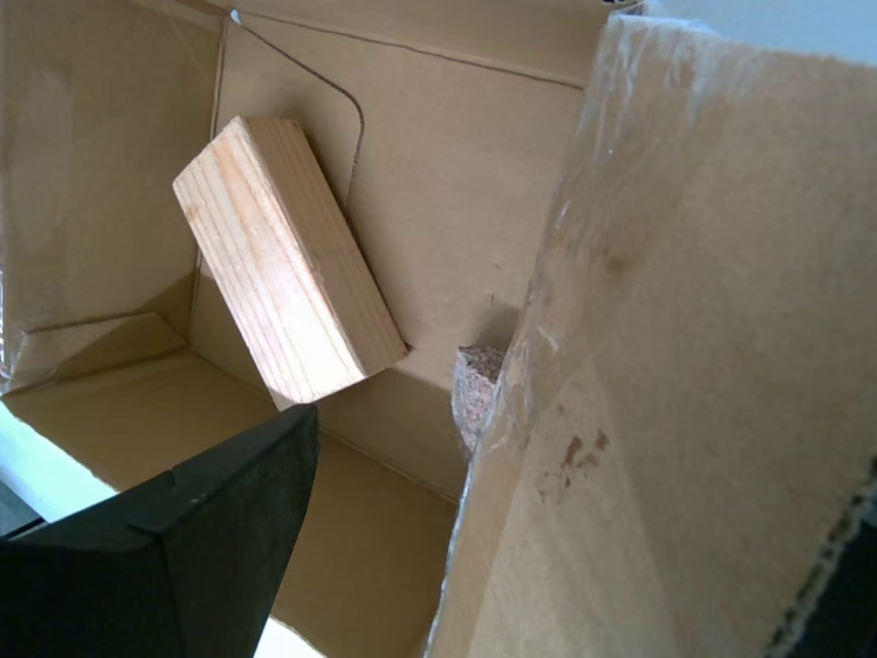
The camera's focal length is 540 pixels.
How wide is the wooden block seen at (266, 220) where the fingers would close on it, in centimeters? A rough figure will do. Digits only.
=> 7
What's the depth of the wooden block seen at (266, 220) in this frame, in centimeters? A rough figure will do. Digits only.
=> 23
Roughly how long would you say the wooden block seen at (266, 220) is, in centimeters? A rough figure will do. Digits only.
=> 12
